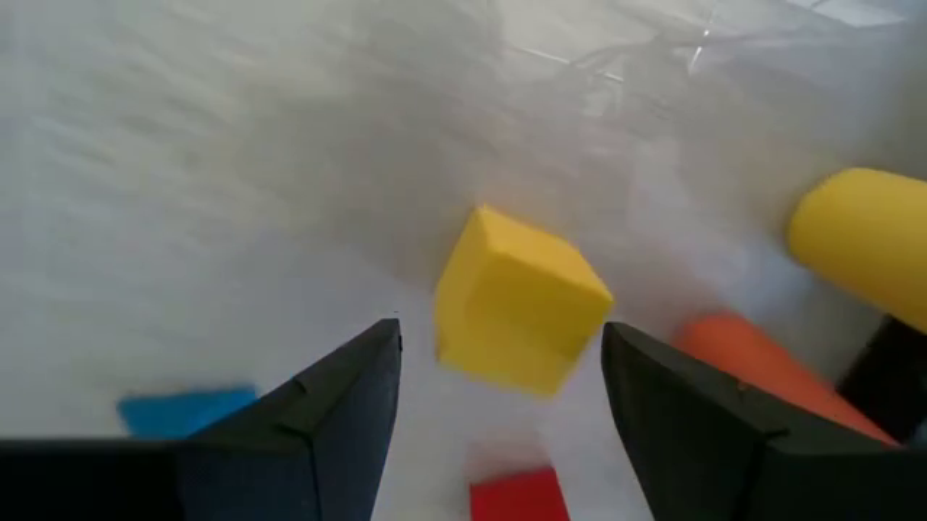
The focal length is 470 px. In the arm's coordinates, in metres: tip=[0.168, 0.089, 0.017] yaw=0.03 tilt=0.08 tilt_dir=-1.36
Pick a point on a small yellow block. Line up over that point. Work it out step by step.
Small yellow block: at (517, 301)
Where the gripper would land: (509, 340)
Error right in the picture ≈ 0.001 m
Error up in the picture ≈ 0.013 m
Picture right, in the arm's axes = (cos(yaw), sin(yaw)) = (cos(0.03), sin(0.03)) = (1.000, 0.030)
Picture up, in the arm's axes = (-sin(yaw), cos(yaw)) = (-0.030, 1.000)
Move = error right · picture right + error up · picture up = 0.001 · (1.000, 0.030) + 0.013 · (-0.030, 1.000) = (0.001, 0.013) m
Target = tip + move = (0.168, 0.089) + (0.001, 0.013) = (0.169, 0.102) m
Distance to move = √(0.001² + 0.013²) = 0.013 m
Lined up before the move (within 0.02 m)? 0.013 < 0.02, so yes
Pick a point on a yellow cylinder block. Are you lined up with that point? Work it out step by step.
Yellow cylinder block: at (862, 230)
Where the gripper would land: (509, 340)
Error right in the picture ≈ 0.083 m
Error up in the picture ≈ 0.024 m
Picture right, in the arm's axes = (cos(yaw), sin(yaw)) = (cos(0.03), sin(0.03)) = (1.000, 0.030)
Picture up, in the arm's axes = (-sin(yaw), cos(yaw)) = (-0.030, 1.000)
Move = error right · picture right + error up · picture up = 0.083 · (1.000, 0.030) + 0.024 · (-0.030, 1.000) = (0.082, 0.026) m
Target = tip + move = (0.168, 0.089) + (0.082, 0.026) = (0.250, 0.115) m
Distance to move = √(0.082² + 0.026²) = 0.086 m
Lined up (within 0.02 m)? 0.086 ≥ 0.02, so no
